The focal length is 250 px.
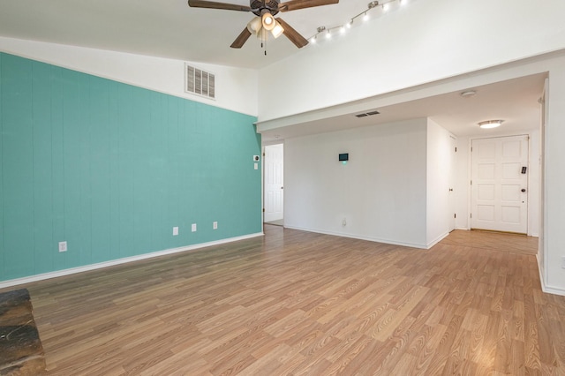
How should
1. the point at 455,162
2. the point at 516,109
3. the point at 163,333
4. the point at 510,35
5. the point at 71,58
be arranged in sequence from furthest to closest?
1. the point at 455,162
2. the point at 516,109
3. the point at 71,58
4. the point at 510,35
5. the point at 163,333

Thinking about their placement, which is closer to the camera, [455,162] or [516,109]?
[516,109]

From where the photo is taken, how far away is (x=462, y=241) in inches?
201

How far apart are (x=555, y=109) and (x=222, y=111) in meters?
4.74

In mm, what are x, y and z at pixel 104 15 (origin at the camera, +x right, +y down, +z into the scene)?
(-1979, -1920, 2809)

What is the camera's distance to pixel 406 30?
3.42 metres

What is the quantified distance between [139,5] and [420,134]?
4.56 metres

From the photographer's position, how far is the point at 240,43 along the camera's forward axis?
3139 mm

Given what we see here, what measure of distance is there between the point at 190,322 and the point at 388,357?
63.0 inches

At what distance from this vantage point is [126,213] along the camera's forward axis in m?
3.82

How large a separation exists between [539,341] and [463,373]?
0.86 metres

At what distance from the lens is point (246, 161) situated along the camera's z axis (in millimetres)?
5461

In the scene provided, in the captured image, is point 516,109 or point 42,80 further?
point 516,109

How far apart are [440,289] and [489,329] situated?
78 cm

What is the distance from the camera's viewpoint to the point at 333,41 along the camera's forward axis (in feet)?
13.7

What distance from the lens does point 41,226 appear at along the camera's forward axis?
3.14 meters

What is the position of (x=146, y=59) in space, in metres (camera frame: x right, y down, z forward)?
(-2.15, -2.02, 3.97)

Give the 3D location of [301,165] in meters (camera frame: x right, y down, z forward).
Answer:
(0.48, -0.57, 6.37)

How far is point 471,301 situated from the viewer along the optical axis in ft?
8.37

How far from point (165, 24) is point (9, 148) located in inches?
92.6

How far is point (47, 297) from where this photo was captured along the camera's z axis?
2672 mm

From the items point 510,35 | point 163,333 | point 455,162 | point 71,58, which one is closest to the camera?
point 163,333

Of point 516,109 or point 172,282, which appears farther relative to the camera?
point 516,109
